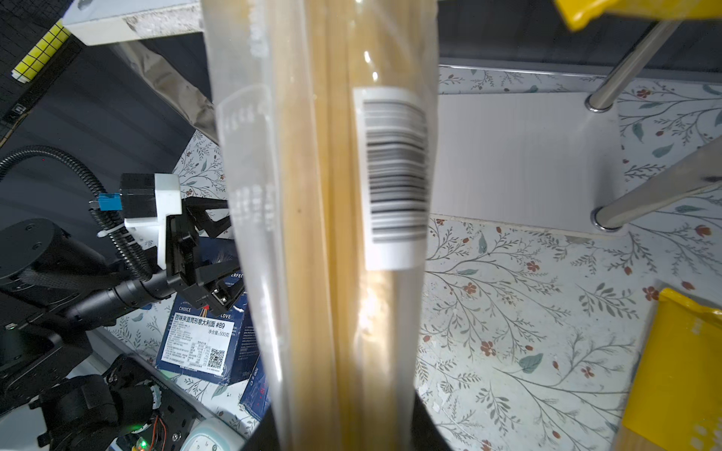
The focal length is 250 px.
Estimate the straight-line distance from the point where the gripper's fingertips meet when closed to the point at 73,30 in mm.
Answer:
289

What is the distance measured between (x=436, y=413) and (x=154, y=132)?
2.586 feet

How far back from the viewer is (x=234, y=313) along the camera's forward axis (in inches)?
14.72

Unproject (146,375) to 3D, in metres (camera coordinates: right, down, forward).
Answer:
(-0.362, 0.262, 0.454)

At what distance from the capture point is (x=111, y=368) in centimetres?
47.4

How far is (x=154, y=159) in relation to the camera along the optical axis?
63.3 cm

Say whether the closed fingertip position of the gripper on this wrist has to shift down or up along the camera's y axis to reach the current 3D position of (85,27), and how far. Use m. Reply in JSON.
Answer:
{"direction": "up", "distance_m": 0.181}

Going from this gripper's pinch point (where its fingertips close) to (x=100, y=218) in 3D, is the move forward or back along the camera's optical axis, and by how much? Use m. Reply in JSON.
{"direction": "forward", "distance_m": 0.135}

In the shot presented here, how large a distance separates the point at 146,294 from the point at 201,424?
235 millimetres

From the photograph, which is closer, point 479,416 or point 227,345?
point 479,416

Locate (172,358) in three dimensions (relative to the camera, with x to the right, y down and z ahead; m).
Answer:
(-0.261, 0.194, 0.377)

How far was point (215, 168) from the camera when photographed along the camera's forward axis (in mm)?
587

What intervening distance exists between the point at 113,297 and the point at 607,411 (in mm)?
563

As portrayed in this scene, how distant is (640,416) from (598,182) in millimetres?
244

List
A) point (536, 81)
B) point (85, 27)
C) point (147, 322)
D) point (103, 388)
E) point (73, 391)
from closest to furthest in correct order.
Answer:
point (85, 27) → point (73, 391) → point (103, 388) → point (536, 81) → point (147, 322)

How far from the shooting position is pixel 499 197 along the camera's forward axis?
0.339 meters

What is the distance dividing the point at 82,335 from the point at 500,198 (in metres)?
0.512

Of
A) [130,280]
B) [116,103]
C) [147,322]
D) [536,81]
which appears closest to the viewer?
[130,280]

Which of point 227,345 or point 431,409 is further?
point 227,345

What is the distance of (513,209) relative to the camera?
12.97 inches

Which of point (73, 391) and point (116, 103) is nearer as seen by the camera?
point (73, 391)

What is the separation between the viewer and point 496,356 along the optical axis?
1.104 ft

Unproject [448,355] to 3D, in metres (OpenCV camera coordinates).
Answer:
(0.140, 0.176, 0.351)

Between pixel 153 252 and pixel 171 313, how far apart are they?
7.24 inches

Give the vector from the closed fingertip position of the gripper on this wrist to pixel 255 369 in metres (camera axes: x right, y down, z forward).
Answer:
(-0.138, 0.160, 0.286)

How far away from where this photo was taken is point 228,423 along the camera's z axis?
397 millimetres

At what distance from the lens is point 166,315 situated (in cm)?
49.1
